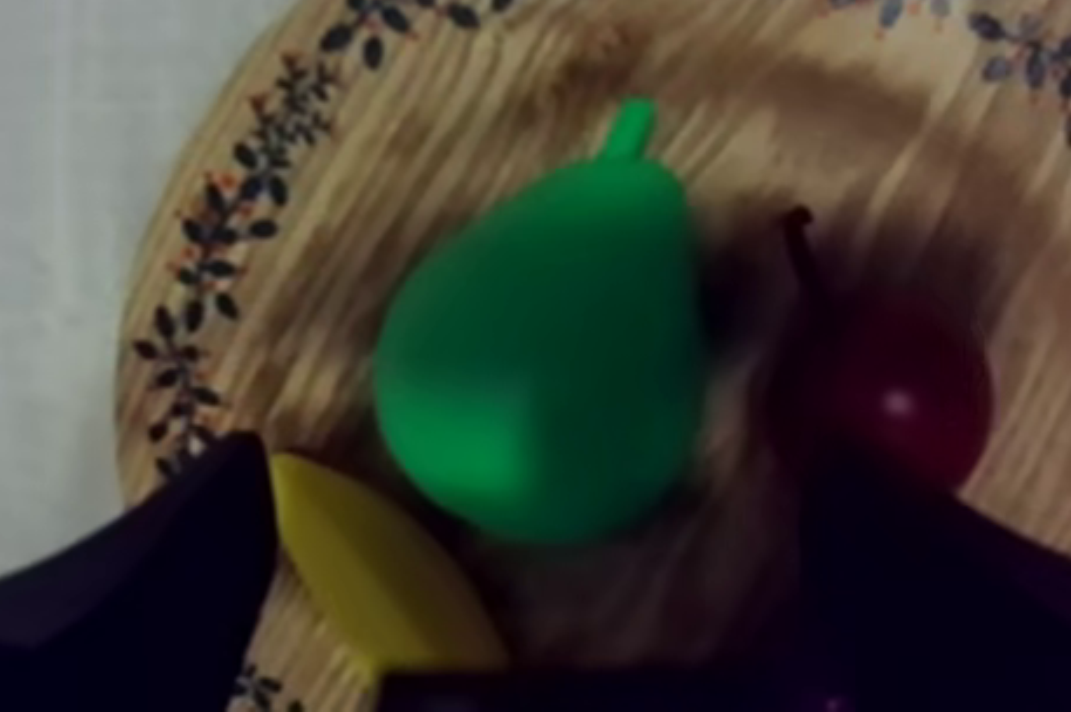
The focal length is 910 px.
What gripper opening do I need for the pear at [542, 343]? Reply in plain English.
Answer: My estimate is 2.8 in.
From this vantage point, how far off is the pear at [542, 343]? Reply in plain English.
Answer: The pear at [542, 343] sits about 6.4 in away.
